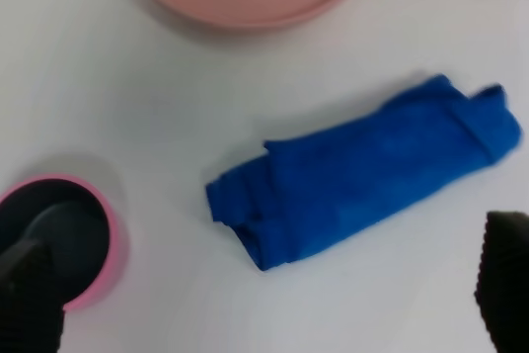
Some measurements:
approx. length of the blue cloth located at [361, 179] (centimeters): 18.9
object width the blue cloth located at [361, 179] (centimeters): 6.5
the blue cloth located at [361, 179] distance from viewpoint (centimeters): 36.5
